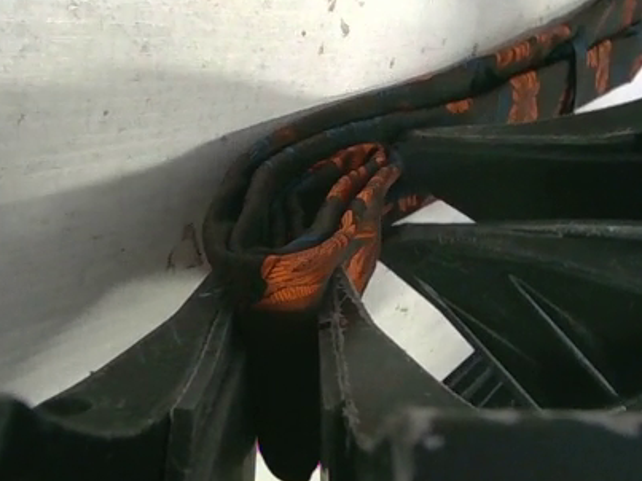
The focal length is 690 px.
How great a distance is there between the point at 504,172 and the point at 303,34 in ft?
0.252

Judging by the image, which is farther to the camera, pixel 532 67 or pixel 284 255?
pixel 532 67

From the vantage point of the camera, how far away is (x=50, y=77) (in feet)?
0.386

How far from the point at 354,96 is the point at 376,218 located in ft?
0.172

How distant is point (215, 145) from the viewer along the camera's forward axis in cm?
16.1

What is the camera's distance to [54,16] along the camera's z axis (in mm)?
114

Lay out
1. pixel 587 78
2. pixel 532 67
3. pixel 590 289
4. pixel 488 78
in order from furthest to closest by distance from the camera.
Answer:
pixel 587 78 → pixel 532 67 → pixel 488 78 → pixel 590 289

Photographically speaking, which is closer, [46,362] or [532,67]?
[46,362]

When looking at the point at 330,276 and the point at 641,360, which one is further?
the point at 641,360

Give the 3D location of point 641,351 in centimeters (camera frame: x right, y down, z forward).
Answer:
(8.7, 3.0, 19.1)

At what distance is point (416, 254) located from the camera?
188 millimetres

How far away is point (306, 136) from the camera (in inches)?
7.24

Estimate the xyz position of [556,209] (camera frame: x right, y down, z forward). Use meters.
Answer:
(0.074, -0.010, 0.218)

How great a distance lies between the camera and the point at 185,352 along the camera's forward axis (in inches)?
3.66

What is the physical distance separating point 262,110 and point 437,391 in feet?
0.349

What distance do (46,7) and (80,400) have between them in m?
0.070

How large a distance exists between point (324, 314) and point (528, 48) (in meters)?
0.213

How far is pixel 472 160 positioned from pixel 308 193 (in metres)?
0.059

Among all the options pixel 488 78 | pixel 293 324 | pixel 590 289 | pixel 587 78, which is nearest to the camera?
pixel 293 324

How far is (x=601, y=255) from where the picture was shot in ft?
0.582

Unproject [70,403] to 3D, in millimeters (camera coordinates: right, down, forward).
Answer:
(-27, 17, 74)

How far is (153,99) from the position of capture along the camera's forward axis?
14.0 cm

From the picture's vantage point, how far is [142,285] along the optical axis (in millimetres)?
159
